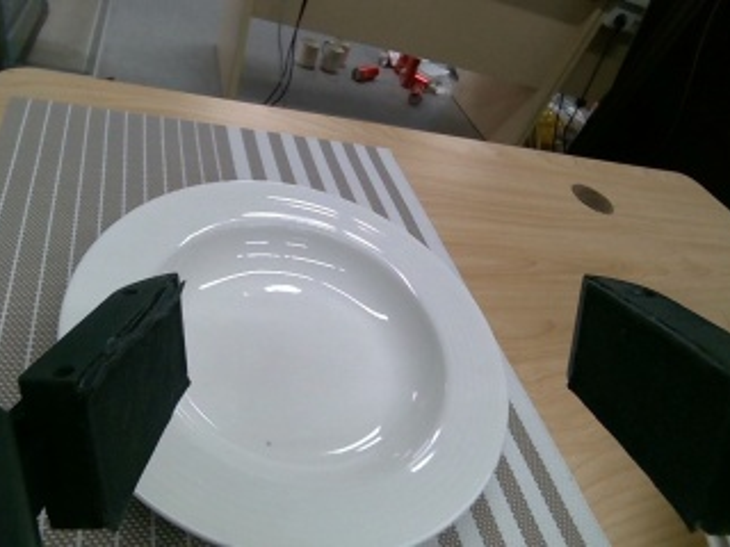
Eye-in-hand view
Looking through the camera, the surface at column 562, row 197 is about 50.9 cm away.
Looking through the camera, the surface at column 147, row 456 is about 7.5 cm away.
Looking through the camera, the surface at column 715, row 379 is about 6.6 cm away.
